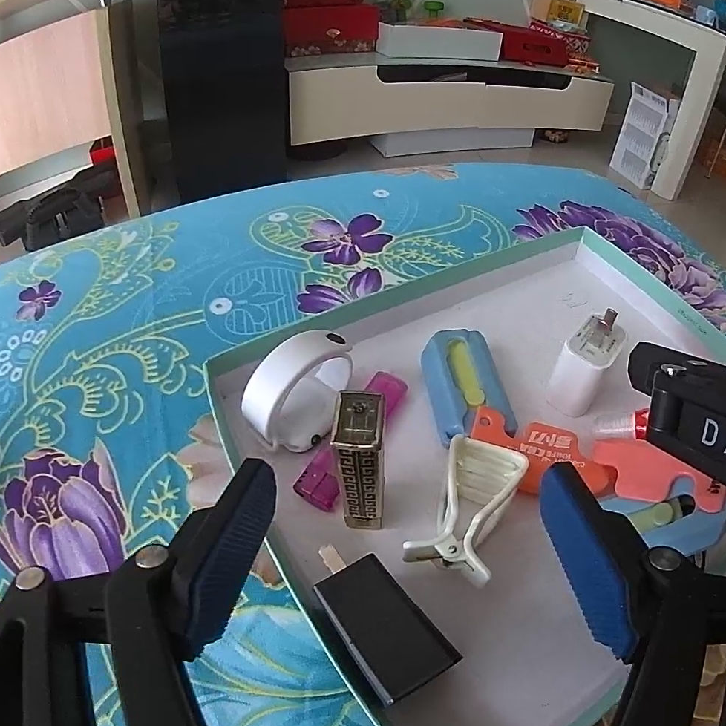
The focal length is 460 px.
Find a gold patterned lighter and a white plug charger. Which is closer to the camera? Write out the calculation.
Gold patterned lighter: pixel (359, 458), depth ≈ 13.8 cm
White plug charger: pixel (584, 366), depth ≈ 21.6 cm
Compare the depths: 13.8 < 21.6
Closer: gold patterned lighter
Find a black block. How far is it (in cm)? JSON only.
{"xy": [387, 625], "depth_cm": 13.0}
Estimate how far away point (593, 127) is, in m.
1.663
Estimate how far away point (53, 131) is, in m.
0.921
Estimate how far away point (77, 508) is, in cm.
18.0
